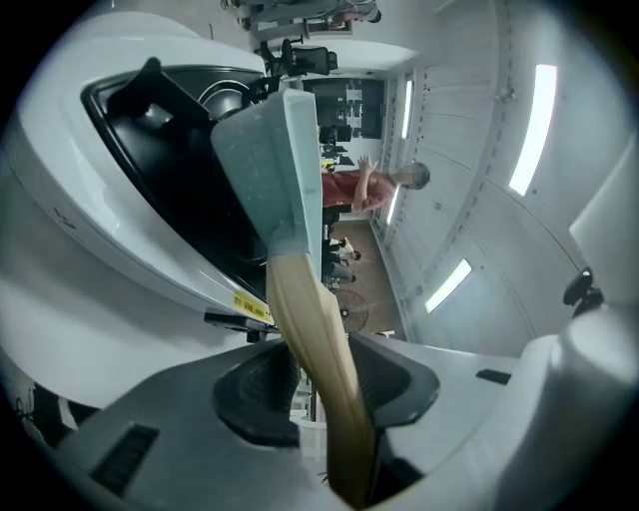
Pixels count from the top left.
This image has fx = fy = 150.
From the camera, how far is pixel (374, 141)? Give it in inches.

142.9

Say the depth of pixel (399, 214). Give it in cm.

374.1

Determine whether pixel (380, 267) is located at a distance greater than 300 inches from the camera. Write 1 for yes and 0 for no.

0

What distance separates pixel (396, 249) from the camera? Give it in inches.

161.1

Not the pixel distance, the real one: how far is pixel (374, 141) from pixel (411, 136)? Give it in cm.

156.9

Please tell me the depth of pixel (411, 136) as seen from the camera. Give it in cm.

236.4

